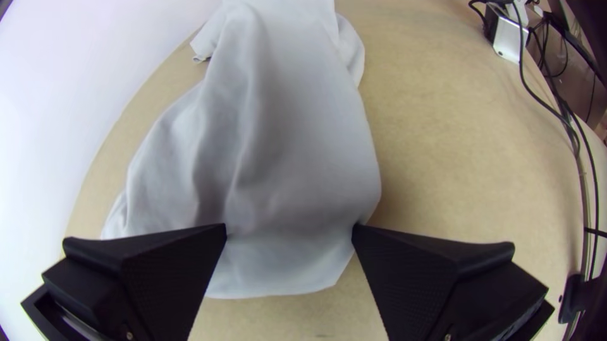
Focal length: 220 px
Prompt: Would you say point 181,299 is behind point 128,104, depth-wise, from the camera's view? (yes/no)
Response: No.

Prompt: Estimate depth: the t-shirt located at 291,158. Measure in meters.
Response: Maybe 0.121 m.

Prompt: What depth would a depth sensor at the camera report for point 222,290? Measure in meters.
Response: The camera is 0.117 m from point 222,290.

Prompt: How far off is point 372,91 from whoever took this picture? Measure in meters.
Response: Around 0.183 m.

